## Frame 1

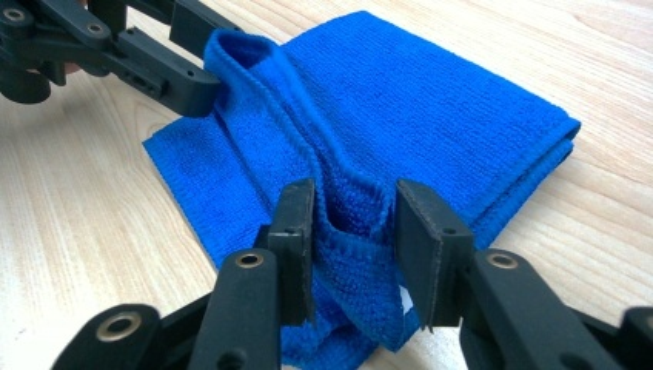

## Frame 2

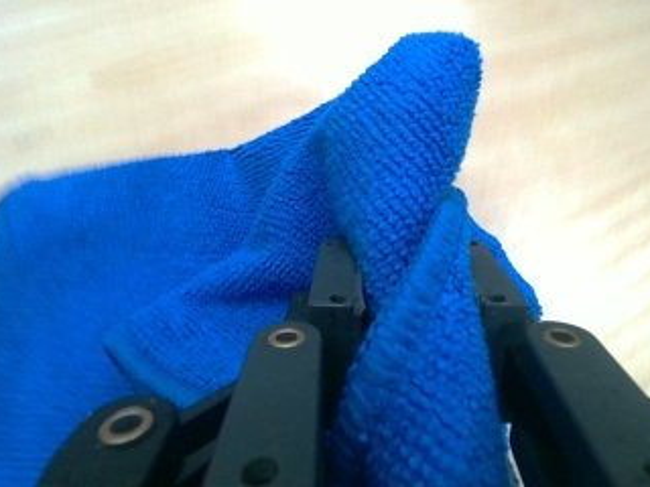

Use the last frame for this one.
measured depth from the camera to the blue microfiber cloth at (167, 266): 13.4 cm.
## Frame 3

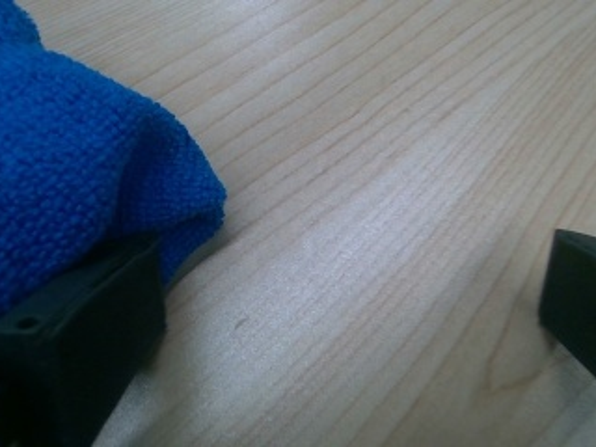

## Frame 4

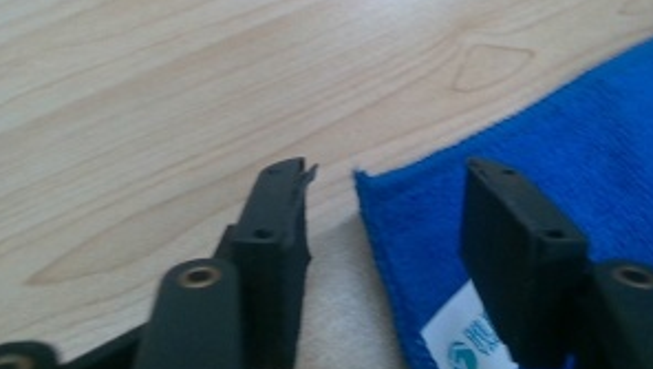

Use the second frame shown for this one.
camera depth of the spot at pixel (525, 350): 6.8 cm.
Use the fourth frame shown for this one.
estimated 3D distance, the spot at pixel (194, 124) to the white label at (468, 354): 9.4 cm.
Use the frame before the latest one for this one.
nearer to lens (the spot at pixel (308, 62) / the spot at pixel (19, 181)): The spot at pixel (19, 181).
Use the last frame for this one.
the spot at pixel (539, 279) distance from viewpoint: 6.8 cm.
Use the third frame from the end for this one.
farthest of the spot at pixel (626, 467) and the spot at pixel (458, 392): The spot at pixel (458, 392).
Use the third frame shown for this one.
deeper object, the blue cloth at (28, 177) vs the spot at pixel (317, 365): The spot at pixel (317, 365).
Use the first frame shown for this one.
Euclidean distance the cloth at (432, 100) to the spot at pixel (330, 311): 10.3 cm.
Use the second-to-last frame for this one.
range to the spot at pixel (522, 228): 10.6 cm.
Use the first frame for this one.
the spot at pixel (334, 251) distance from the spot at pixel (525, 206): 9.4 cm.
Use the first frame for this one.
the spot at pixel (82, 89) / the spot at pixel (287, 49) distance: 16.5 cm.
